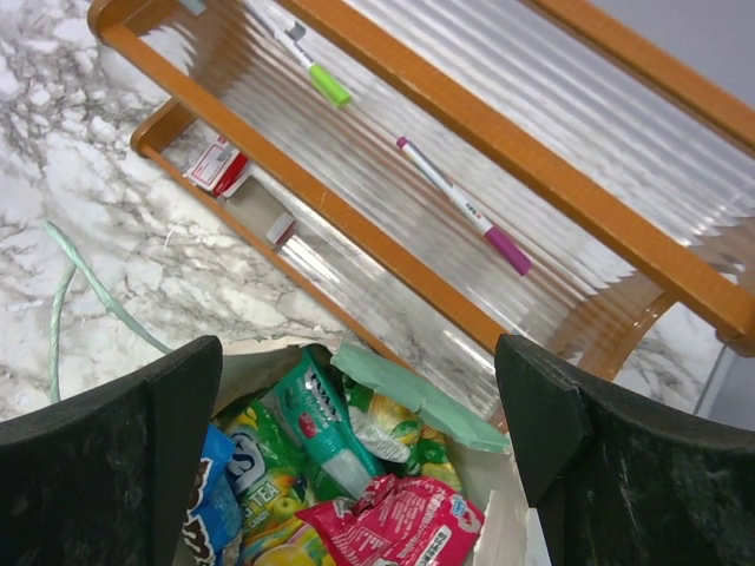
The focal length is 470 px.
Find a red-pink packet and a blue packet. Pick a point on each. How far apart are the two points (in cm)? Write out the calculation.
Red-pink packet: pixel (413, 521), depth ≈ 28.1 cm
Blue packet: pixel (210, 527), depth ≈ 28.0 cm
Difference across the image ≈ 12.4 cm
Depth difference = 28.1 − 28.0 = 0.1 cm
Distance = √(difference across the image² + depth difference²) = √(12.4² + 0.1²) = 12.4 cm
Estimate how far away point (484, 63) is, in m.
0.239
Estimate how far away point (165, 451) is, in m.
0.107
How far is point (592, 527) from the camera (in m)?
0.084
